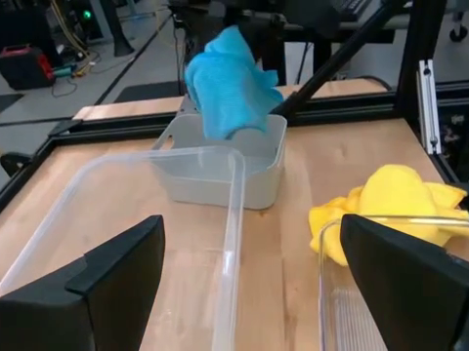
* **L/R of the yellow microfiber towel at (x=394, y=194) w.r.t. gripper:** right
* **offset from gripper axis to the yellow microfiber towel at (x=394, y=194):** 8 in to the right / 4 in down
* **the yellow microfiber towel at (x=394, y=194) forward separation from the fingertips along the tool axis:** 10 in
